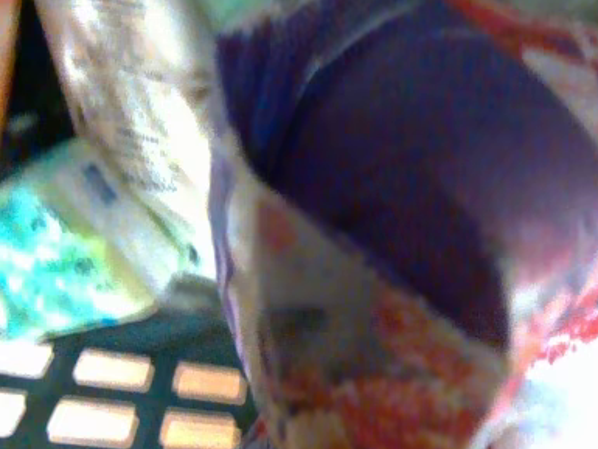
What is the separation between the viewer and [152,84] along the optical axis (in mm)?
136

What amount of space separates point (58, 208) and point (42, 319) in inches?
1.64

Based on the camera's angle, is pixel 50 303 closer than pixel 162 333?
Yes

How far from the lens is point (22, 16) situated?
0.142 m

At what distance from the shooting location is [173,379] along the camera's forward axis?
20.2cm

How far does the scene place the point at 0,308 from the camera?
0.564ft

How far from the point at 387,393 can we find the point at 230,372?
0.152 meters

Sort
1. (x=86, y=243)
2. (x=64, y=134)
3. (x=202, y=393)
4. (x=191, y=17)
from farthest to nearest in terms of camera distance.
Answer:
(x=202, y=393)
(x=64, y=134)
(x=86, y=243)
(x=191, y=17)

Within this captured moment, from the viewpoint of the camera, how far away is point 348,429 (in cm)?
6.9

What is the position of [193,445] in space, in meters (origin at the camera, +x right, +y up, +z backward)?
(-0.036, -0.078, -0.181)

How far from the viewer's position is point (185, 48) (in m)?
0.131

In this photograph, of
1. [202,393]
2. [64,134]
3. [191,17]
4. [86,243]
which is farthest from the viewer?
[202,393]

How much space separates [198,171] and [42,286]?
0.193 feet

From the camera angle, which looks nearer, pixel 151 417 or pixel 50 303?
pixel 50 303

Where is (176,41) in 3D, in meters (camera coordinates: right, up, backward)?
(-0.029, 0.045, -0.130)

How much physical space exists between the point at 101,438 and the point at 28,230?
76 millimetres

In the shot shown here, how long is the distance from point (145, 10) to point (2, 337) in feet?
0.451

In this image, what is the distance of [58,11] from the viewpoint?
136 millimetres

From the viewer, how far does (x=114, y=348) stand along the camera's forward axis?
20.6cm

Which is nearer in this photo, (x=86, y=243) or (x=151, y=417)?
(x=86, y=243)

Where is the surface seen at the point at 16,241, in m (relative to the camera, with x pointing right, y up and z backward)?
(-0.078, -0.005, -0.153)

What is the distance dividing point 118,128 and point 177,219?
0.033 meters

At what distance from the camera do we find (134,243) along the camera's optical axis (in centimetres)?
16.1
